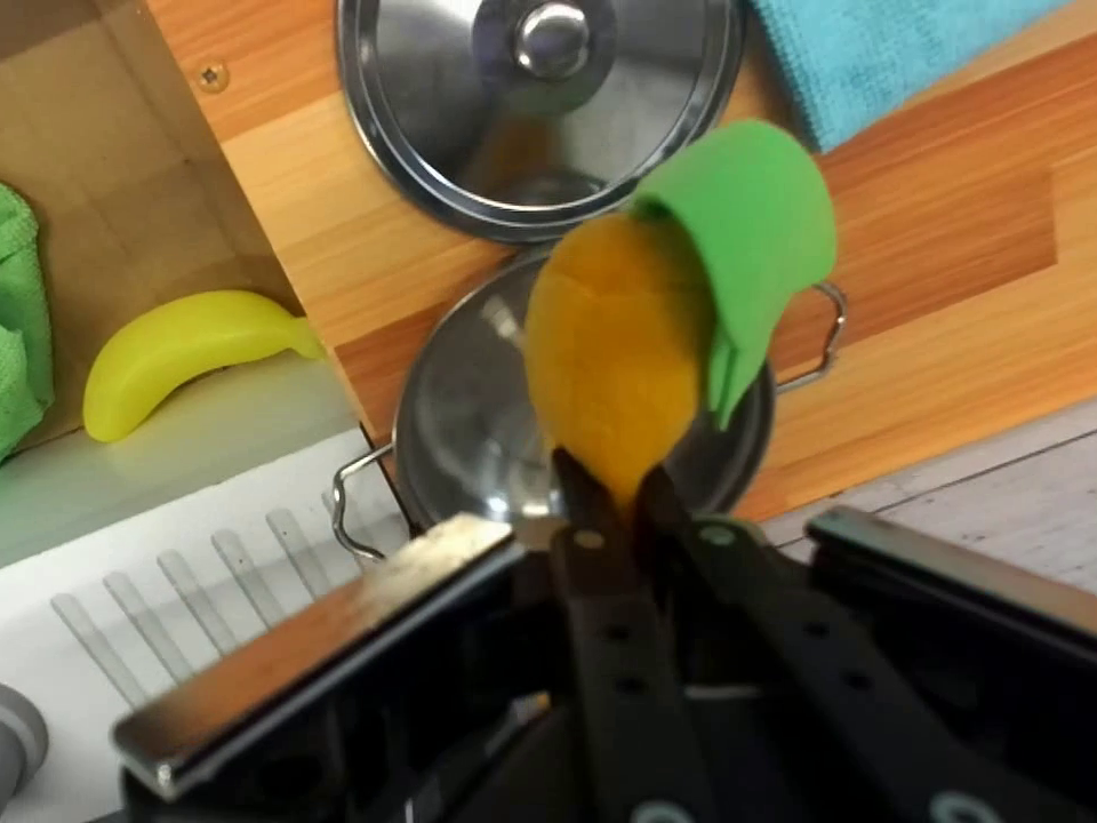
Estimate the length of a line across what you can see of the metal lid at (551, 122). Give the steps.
True span ≈ 9.1 cm
Opposite edges: (353, 122), (714, 122)
Apparent span = 714 - 353 = 361 px
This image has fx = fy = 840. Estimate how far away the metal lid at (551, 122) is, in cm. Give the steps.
Depth = focal length * true span / apparent span = 840 * 9.1 / 361 = 21.2 cm
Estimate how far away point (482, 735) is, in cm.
11.8
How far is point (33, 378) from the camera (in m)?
0.312
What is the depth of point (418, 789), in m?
0.110
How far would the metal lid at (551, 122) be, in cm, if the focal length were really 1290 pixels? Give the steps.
Depth = focal length * true span / apparent span = 1290 * 9.1 / 361 = 32.5 cm
